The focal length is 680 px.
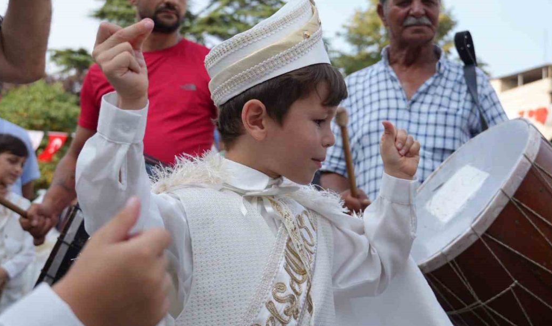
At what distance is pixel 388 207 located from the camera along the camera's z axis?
6.94 ft

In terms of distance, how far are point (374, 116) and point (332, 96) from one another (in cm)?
154

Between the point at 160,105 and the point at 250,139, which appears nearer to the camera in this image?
the point at 250,139

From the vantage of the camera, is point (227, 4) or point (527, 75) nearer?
point (227, 4)

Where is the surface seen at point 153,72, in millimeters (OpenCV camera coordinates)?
(-591, -437, 3286)

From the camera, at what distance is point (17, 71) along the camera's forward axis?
2.17 m

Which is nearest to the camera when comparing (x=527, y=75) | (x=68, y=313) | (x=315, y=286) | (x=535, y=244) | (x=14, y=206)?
(x=68, y=313)

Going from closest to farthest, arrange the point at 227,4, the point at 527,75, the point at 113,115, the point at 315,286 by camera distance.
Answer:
the point at 113,115 < the point at 315,286 < the point at 227,4 < the point at 527,75

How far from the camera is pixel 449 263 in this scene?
2506 mm

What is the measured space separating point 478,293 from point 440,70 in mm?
1384

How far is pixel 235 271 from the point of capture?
1751 millimetres

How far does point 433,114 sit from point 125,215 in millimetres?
2679

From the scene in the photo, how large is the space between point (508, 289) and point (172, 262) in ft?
4.66

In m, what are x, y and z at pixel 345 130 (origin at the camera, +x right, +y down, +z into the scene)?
(0.33, -0.15, 3.21)

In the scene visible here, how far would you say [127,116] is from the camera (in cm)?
147

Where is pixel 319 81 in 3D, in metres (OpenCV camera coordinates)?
(0.13, -0.24, 1.99)

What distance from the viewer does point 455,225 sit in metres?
2.66

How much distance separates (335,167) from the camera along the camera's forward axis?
11.7 feet

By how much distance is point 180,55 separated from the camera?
336cm

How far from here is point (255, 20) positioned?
2172 cm

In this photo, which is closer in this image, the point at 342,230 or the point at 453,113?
the point at 342,230

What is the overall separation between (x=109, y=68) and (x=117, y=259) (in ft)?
2.20

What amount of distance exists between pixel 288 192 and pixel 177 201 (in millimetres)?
405
